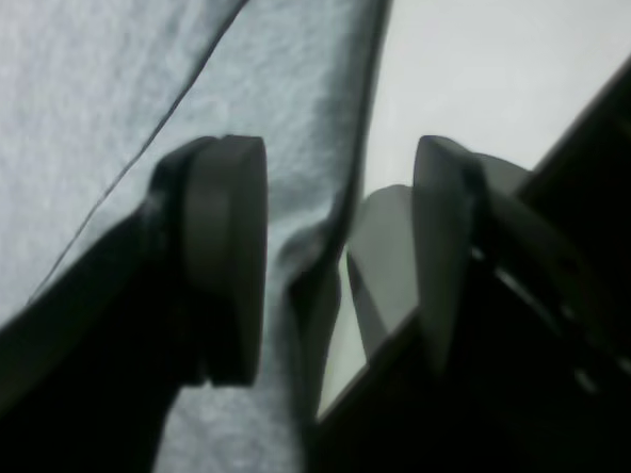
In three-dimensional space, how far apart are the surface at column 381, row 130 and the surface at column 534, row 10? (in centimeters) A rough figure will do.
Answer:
5 centimeters
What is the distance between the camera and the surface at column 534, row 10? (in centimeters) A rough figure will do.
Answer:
12 centimeters
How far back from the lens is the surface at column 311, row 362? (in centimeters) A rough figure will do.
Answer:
15 centimeters
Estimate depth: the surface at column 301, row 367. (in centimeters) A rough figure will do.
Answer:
16 centimeters
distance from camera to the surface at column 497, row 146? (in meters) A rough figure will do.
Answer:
0.12 meters
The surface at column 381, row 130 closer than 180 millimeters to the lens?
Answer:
Yes
